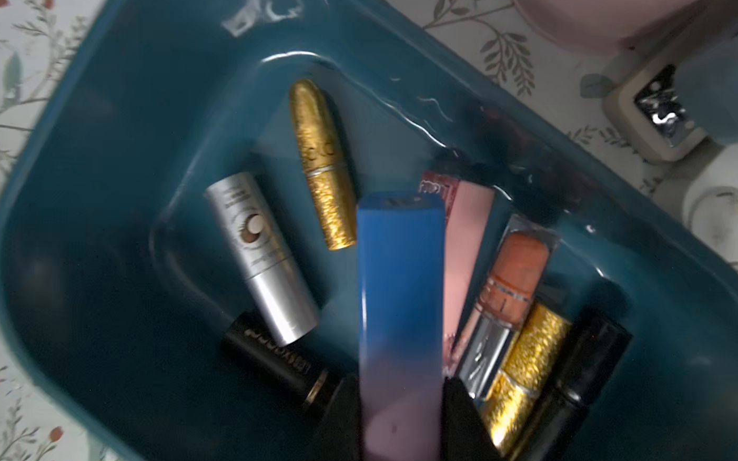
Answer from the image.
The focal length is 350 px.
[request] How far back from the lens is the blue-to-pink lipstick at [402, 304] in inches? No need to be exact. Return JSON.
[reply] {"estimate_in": 3}
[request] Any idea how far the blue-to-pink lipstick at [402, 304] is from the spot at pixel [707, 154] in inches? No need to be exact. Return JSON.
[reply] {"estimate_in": 6}
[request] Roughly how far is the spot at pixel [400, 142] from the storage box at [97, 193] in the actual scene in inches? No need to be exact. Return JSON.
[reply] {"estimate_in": 5}
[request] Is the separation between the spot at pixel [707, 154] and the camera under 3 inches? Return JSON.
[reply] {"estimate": false}
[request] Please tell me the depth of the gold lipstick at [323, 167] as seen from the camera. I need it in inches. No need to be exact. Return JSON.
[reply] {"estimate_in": 6}
